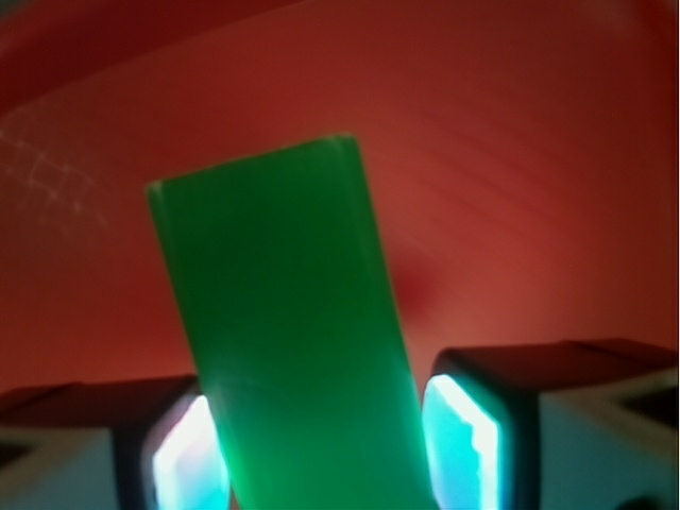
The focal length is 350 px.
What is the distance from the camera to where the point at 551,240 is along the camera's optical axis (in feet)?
0.324

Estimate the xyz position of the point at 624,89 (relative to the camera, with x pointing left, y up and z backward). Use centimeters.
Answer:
(-8.8, 5.0, -9.2)

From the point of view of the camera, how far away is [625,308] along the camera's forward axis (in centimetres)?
10.2

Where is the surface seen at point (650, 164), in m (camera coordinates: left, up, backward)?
(-0.098, 0.029, -0.095)

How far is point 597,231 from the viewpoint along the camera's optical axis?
0.098 m

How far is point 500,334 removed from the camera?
0.103 meters

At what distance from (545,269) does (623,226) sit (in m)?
0.028

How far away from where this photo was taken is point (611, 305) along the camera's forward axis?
102 mm

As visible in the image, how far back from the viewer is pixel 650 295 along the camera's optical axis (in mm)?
101

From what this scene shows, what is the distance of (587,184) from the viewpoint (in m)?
0.096

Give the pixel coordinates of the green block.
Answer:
(288, 320)

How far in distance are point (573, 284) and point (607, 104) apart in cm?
5.3

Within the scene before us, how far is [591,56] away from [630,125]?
2.3 cm

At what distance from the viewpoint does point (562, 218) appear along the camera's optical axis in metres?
0.098
